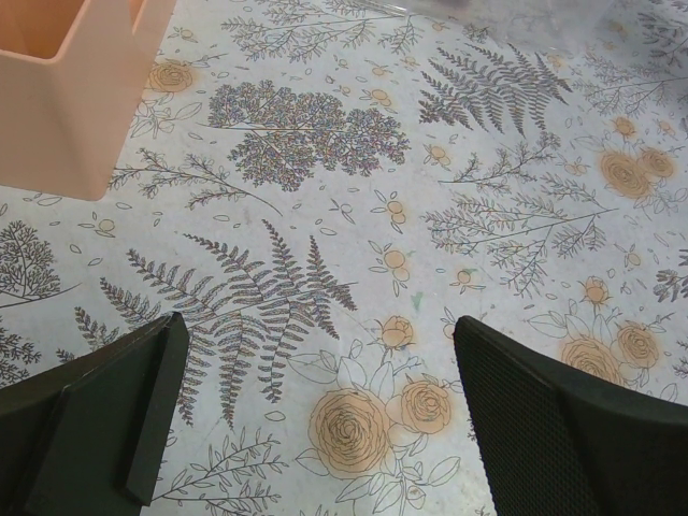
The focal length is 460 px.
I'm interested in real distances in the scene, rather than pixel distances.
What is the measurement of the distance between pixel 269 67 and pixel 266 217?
123 mm

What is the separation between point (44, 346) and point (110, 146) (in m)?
0.106

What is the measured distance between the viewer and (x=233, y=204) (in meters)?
0.258

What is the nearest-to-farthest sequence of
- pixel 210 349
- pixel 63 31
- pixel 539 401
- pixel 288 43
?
pixel 539 401 → pixel 210 349 → pixel 63 31 → pixel 288 43

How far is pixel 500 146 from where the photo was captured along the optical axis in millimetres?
336

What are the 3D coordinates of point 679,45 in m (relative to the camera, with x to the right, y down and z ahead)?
(0.336, -0.213, 0.476)

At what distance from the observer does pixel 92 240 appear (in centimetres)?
22.7

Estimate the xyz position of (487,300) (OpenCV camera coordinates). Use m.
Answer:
(0.083, 0.025, 0.271)

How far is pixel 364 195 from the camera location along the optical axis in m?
0.285

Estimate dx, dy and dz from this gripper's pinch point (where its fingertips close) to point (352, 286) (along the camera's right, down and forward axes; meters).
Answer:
(0.013, -0.005, 0.103)

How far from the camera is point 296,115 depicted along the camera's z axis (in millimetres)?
301

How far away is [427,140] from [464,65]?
9.7 centimetres

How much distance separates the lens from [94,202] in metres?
0.237

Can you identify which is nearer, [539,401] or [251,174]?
[539,401]

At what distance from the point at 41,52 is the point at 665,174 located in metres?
0.441

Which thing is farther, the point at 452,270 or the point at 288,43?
the point at 288,43

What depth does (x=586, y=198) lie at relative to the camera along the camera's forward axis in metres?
0.334

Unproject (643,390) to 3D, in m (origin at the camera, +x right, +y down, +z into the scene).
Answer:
(0.171, 0.076, 0.268)

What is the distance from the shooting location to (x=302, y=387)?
0.720 ft

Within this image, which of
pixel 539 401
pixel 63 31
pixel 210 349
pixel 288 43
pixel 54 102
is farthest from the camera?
pixel 288 43

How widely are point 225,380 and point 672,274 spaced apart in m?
0.300

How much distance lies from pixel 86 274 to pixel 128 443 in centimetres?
14.2

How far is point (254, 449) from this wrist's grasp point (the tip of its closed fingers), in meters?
0.089

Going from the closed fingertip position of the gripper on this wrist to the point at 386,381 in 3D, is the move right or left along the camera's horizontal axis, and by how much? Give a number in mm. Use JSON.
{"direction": "right", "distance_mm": 30}

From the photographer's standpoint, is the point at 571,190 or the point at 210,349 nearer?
the point at 210,349

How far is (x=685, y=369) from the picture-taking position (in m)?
0.283

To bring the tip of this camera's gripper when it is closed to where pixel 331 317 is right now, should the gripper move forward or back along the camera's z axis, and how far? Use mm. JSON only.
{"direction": "forward", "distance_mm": 92}
